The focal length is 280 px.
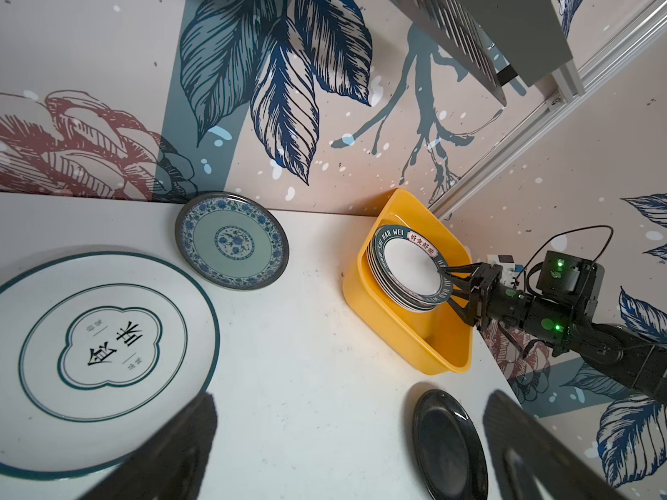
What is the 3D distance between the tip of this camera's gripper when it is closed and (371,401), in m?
0.338

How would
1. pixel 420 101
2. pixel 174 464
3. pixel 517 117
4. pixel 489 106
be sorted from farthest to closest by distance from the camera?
pixel 517 117, pixel 489 106, pixel 420 101, pixel 174 464

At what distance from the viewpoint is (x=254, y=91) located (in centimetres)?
33.6

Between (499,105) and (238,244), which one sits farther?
(499,105)

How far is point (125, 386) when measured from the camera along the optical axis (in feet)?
0.863

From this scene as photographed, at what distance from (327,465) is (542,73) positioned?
427mm

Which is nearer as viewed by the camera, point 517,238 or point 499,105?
point 499,105

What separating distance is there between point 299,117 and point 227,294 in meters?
0.241

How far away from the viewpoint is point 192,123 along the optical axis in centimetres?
33.7

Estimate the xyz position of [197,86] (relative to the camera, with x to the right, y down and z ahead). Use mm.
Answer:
(-145, -165, 306)

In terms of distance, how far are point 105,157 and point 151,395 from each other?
0.802 feet

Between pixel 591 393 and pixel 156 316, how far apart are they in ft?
2.511

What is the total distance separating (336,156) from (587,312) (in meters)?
0.427

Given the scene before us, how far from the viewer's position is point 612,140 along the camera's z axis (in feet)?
1.627

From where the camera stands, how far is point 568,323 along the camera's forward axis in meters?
0.368

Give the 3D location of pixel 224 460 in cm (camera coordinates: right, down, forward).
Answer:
(-10.2, 18.6, 27.6)

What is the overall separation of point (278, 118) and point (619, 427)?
2.597 ft

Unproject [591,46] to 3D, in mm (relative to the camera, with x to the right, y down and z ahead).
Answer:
(467, -344, 473)

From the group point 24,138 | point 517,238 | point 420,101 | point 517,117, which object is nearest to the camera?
point 24,138

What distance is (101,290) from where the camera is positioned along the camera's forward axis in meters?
0.290

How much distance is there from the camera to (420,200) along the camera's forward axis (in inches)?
28.42

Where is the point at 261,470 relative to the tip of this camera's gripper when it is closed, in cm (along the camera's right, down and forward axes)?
(-7.5, 15.5, 19.2)

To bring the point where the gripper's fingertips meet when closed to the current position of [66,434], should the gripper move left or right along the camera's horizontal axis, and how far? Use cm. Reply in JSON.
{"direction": "left", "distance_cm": 20.8}

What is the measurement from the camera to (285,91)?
34.9 centimetres

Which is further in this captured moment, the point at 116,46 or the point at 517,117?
the point at 517,117

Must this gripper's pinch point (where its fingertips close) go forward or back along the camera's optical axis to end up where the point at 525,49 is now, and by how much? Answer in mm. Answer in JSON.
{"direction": "forward", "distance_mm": 109}

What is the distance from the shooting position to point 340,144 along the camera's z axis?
460mm
